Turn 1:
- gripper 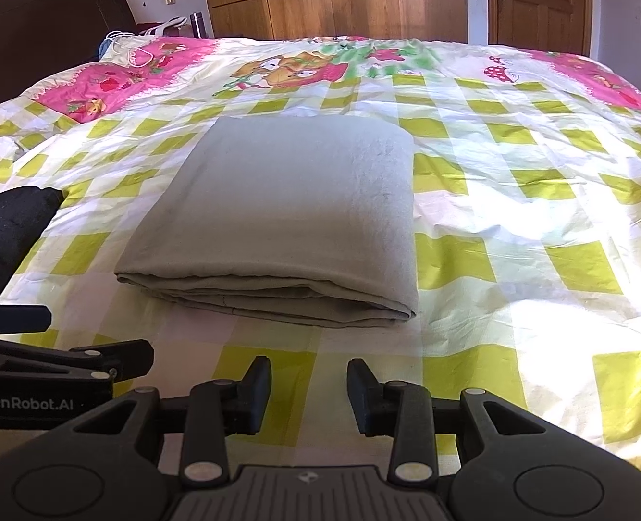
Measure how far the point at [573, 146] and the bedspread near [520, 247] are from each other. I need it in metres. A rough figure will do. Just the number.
0.23
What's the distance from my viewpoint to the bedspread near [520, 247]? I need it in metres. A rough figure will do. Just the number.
0.23
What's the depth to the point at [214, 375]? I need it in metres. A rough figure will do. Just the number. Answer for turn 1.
0.18
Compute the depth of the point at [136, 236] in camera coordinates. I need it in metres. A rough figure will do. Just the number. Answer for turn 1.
0.22
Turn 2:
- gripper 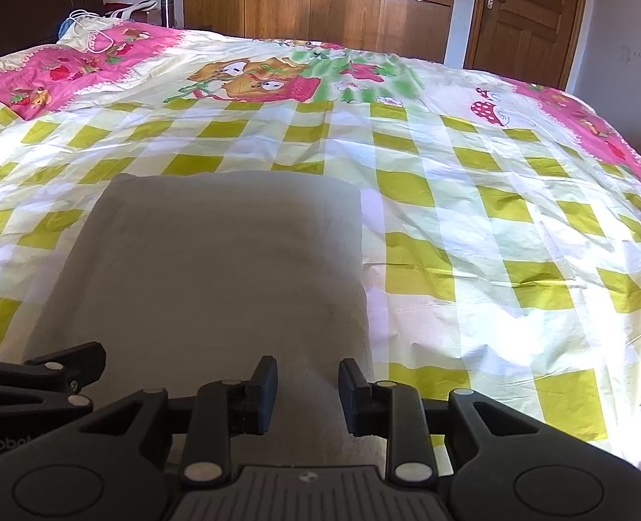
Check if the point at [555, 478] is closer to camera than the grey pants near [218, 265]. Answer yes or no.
Yes.
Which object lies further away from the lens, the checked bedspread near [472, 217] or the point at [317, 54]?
point at [317, 54]
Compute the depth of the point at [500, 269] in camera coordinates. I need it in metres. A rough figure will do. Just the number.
0.27
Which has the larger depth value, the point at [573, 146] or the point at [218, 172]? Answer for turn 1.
point at [573, 146]
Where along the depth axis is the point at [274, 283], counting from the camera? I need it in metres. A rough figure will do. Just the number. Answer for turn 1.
0.19
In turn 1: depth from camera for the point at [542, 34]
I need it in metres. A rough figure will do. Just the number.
1.97
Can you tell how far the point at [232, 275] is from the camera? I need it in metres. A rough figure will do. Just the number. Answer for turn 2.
0.21
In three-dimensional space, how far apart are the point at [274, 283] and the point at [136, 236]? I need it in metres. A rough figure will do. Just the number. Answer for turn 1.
0.11
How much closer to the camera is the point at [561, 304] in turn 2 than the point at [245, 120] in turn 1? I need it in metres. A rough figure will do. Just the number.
0.09
